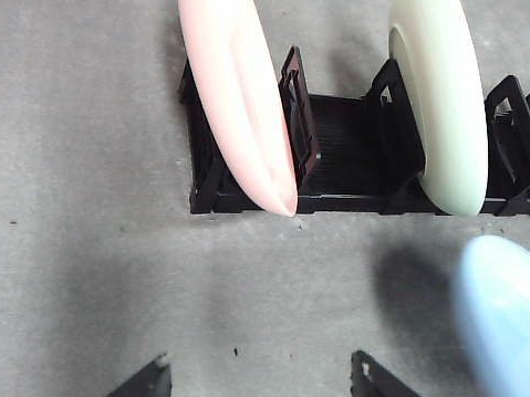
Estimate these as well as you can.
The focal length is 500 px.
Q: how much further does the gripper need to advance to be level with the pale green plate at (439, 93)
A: 22.7cm forward.
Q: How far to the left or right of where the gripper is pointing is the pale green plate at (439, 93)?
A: Roughly 11.1cm to the right.
